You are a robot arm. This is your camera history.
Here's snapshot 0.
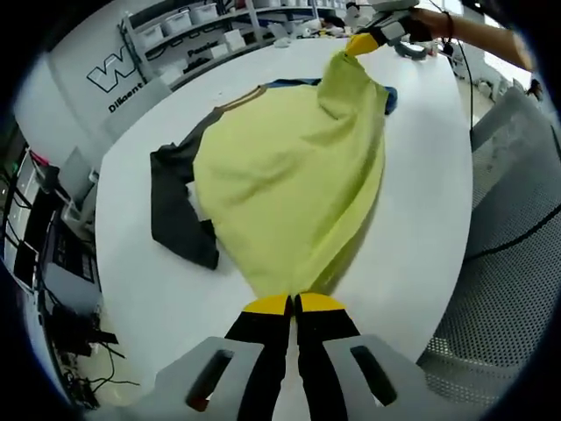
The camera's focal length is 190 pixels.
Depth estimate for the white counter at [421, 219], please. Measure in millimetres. 148 millimeters.
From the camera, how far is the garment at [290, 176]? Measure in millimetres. 195 millimeters.
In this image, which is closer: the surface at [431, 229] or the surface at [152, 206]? The surface at [431, 229].
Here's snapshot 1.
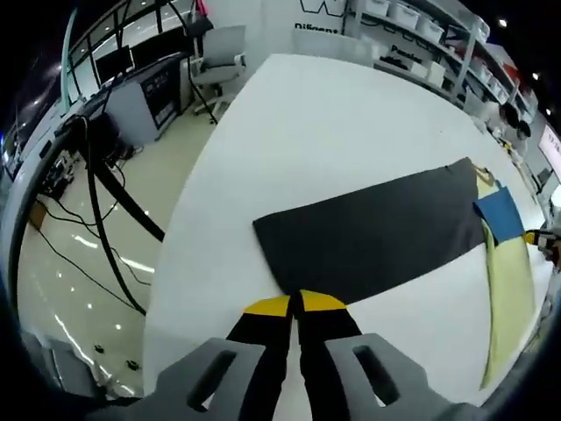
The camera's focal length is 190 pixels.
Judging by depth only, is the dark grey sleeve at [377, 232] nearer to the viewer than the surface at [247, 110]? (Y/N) Y.
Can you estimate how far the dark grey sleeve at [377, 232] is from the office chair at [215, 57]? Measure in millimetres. 2122 millimeters.
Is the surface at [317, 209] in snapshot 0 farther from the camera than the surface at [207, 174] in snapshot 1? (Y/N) N.
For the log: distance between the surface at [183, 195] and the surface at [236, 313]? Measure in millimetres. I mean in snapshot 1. 129 millimeters.
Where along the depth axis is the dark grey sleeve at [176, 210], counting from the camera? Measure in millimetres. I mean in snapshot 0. 191 millimeters.
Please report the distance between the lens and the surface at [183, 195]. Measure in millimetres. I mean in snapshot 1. 176 millimeters.
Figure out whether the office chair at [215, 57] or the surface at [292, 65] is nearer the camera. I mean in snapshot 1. The surface at [292, 65].
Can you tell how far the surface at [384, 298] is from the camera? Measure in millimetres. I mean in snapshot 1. 125 millimeters.
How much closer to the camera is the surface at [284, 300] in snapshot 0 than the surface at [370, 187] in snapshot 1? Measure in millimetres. 88 millimeters.
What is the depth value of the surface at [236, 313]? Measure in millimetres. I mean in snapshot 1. 119 millimeters.
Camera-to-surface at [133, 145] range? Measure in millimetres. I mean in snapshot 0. 437 millimeters.
